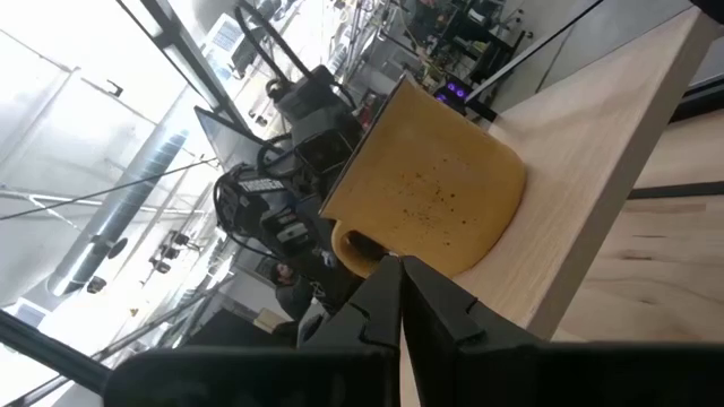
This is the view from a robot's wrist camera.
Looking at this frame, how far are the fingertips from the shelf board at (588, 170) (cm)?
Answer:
About 17.1 cm.
